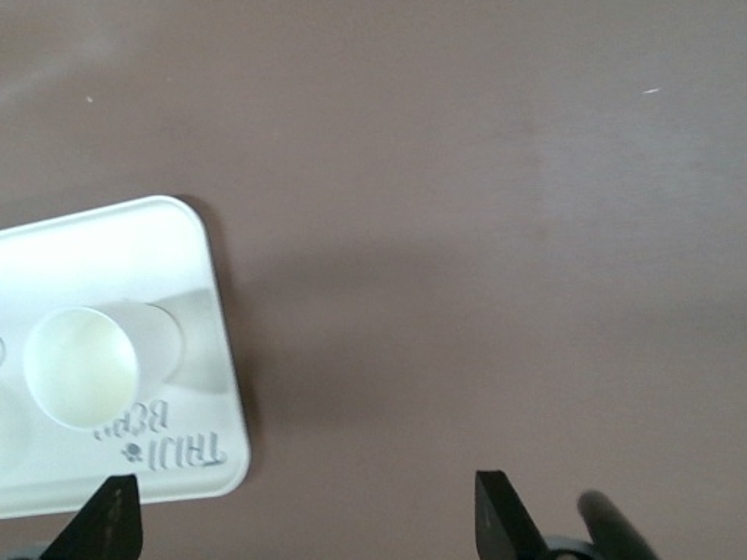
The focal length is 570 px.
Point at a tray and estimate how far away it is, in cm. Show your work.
Location: (202, 288)
Opposite edges: (32, 224), (63, 512)
Apparent size = sqrt((63 - 32)^2 + (512 - 224)^2) = 290 px
Physical size ≈ 22.6 cm
Distance from the camera = focal length * physical size / apparent size = 570 * 22.6 / 290 = 44.4 cm
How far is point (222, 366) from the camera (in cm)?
41.2
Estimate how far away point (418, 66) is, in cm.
37.3
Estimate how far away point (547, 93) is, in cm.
36.0
